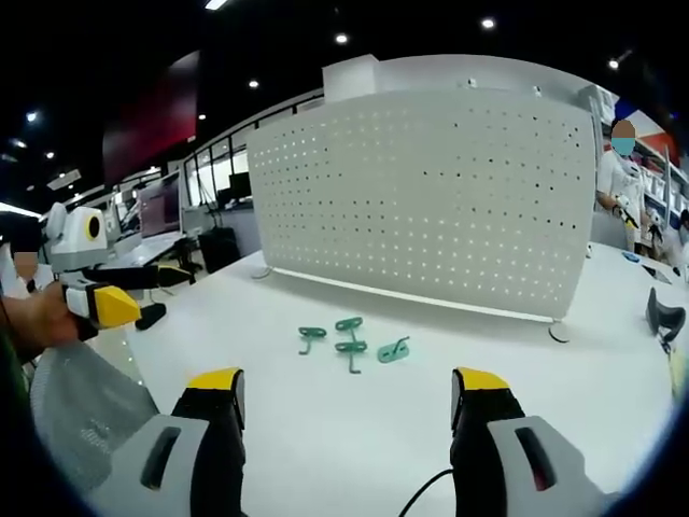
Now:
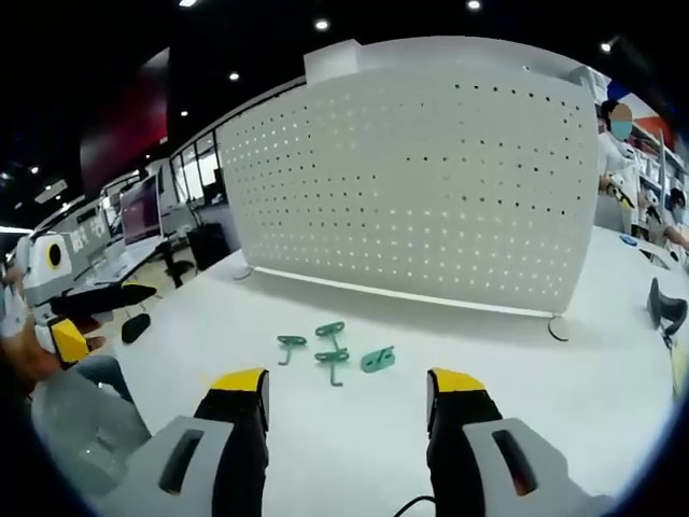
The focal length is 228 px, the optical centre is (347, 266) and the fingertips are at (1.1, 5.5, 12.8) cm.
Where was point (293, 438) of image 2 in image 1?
[312, 423]
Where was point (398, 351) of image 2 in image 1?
[412, 344]
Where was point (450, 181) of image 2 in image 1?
[461, 194]
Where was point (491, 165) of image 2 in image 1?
[499, 180]
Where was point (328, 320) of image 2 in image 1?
[347, 316]
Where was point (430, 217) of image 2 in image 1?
[443, 225]
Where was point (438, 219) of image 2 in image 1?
[450, 228]
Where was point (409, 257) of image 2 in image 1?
[423, 262]
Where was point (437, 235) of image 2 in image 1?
[449, 242]
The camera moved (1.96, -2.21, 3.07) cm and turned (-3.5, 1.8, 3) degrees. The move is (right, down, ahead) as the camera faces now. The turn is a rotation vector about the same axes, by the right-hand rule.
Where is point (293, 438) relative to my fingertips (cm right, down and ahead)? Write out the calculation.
Match in image 1: (312, 423)
Lens distortion: too large to triangulate
Depth ≈ 18.4 cm
Right of the camera ≈ -5.7 cm
Down from the camera ≈ 18.1 cm
From the fingertips = (right, down, depth) − fingertips = (-5.7, 18.1, 18.4) − (1.1, 5.5, 12.8) = (-6.8, 12.6, 5.6) cm
Between the fingers? no
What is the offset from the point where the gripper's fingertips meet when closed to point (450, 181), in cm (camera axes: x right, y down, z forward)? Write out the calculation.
Match in image 1: (461, 194)
Lens distortion: too large to triangulate
Depth ≈ 26.4 cm
Right of the camera ≈ 13.5 cm
Down from the camera ≈ -11.2 cm
From the fingertips = (right, down, depth) − fingertips = (13.5, -11.2, 26.4) − (1.1, 5.5, 12.8) = (12.4, -16.7, 13.6) cm
Between the fingers? no
